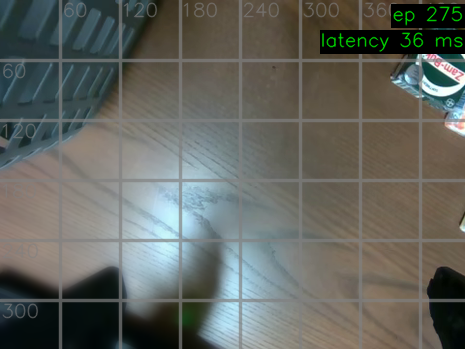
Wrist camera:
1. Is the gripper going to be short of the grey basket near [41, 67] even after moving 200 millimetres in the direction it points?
Nope.
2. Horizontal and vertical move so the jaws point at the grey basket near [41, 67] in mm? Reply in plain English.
Shift 129 millimetres to the left and 50 millimetres up.
